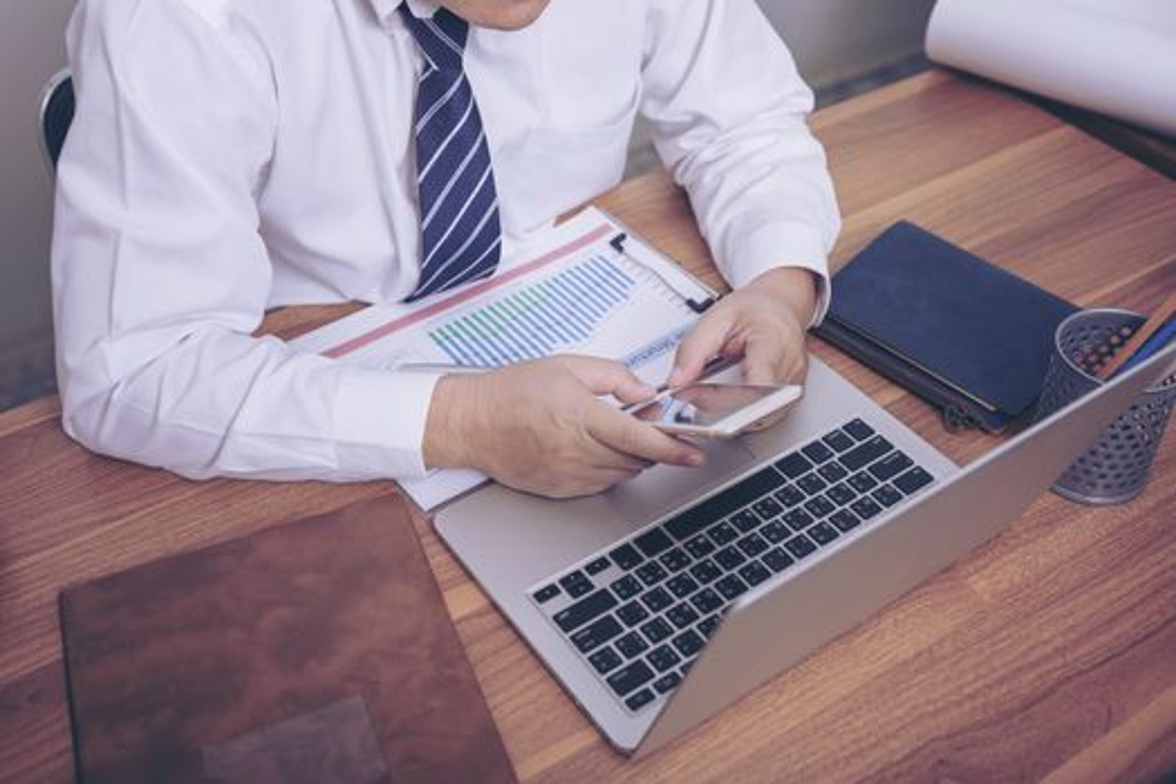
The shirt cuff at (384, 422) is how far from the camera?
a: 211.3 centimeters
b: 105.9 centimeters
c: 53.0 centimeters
b
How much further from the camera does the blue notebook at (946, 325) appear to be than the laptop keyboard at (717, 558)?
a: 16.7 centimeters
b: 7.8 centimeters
a
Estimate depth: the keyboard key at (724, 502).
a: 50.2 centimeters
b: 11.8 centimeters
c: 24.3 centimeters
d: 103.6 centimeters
d
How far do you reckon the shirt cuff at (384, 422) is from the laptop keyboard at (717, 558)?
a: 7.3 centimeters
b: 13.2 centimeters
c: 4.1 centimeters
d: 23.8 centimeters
d
